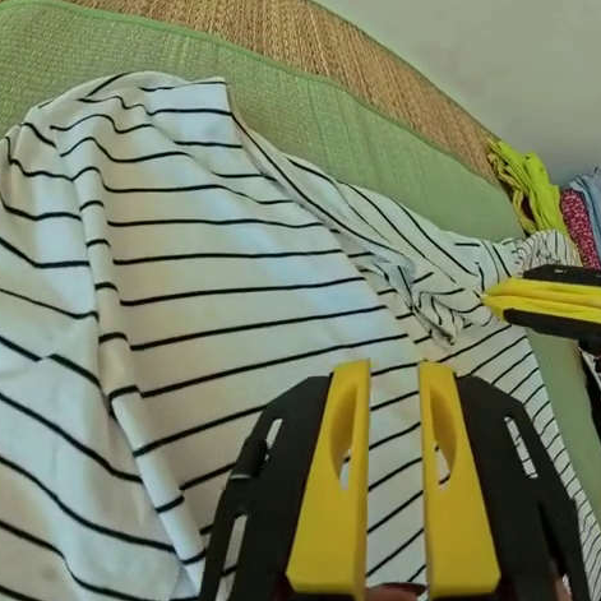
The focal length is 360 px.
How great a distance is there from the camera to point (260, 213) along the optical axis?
0.279 meters

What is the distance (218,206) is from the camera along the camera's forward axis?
264 millimetres

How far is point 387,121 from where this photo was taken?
20.06 inches

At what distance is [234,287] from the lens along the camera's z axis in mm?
244

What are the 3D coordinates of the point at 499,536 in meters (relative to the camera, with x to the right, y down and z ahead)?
(0.038, 0.046, 0.053)

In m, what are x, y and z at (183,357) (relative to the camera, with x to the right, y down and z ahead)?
(-0.069, 0.030, 0.205)

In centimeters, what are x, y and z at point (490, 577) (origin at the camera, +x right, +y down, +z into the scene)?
(3.3, 5.0, 4.6)

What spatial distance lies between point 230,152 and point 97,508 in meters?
0.251

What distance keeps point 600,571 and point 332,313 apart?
0.608 metres

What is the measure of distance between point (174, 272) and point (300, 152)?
0.646 ft

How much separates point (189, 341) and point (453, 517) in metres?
0.181

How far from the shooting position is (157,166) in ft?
0.812

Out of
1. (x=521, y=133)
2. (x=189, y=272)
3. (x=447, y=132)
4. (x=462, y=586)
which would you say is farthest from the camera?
(x=521, y=133)

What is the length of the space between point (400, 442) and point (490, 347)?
0.211 meters

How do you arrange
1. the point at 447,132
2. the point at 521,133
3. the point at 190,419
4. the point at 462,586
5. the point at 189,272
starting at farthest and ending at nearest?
the point at 521,133, the point at 447,132, the point at 189,272, the point at 190,419, the point at 462,586

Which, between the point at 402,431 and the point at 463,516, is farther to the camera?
the point at 402,431

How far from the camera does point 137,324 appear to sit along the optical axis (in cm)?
19.9

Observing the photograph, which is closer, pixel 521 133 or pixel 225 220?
pixel 225 220

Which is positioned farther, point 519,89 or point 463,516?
point 519,89

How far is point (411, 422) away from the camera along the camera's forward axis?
0.266 metres

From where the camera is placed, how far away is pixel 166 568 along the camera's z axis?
135 millimetres

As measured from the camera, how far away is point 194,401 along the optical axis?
19.7cm

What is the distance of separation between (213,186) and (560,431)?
1.897 feet
